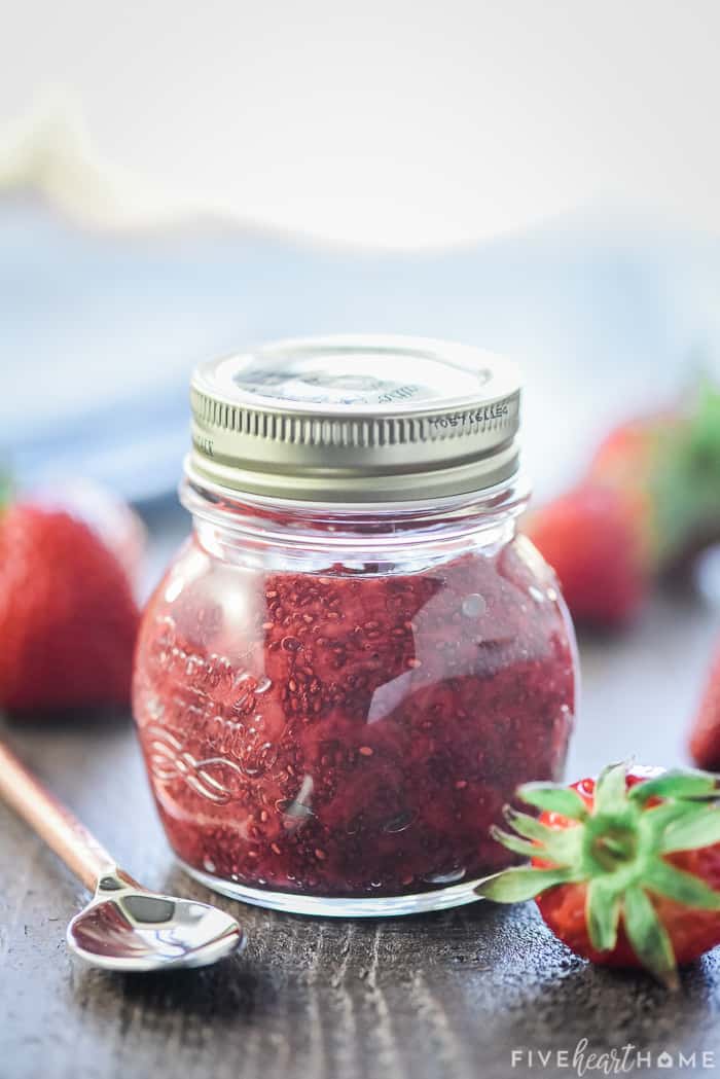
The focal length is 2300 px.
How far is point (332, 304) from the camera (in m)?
0.858
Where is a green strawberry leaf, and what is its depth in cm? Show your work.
Pixel: (649, 937)
Edges: (628, 888), (672, 988)
Size in the image = sqrt((672 - 628)**2 + (988 - 888)**2) = 109 px
True size ~ 2.1 cm
Distance from the camera = focal length * true size / size in the image = 2300 * 2.1 / 109 = 44.3 cm
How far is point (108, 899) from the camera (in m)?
0.464
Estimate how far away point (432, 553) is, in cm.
46.4
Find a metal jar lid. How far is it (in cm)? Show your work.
Pixel: (356, 420)
Edges: (194, 423), (518, 417)
Size in the image = sqrt((518 - 194)**2 + (423 - 417)**2) = 324 px
True size ~ 6.5 cm
Distance from the camera = focal length * true size / size in the image = 2300 * 6.5 / 324 = 46.1 cm
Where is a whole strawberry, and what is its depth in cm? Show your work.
Pixel: (595, 551)
Edges: (572, 490), (620, 621)
Size in the image = sqrt((620 - 572)**2 + (621 - 490)**2) = 140 px
True size ~ 3.9 cm
Distance from the camera = focal length * true size / size in the image = 2300 * 3.9 / 140 = 64.1 cm
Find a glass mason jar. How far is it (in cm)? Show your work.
Pixel: (350, 632)
Edges: (332, 911), (371, 337)
Size in the image = sqrt((371 - 332)**2 + (911 - 337)**2) = 575 px
True size ~ 11.5 cm
Distance from the camera = focal length * true size / size in the image = 2300 * 11.5 / 575 = 46.0 cm
